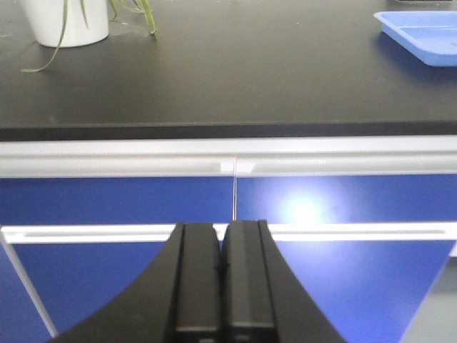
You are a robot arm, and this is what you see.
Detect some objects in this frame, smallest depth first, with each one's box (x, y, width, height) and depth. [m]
1. white plant pot: [20, 0, 89, 47], 0.635 m
2. blue plastic tray: [374, 11, 83, 55], 0.725 m

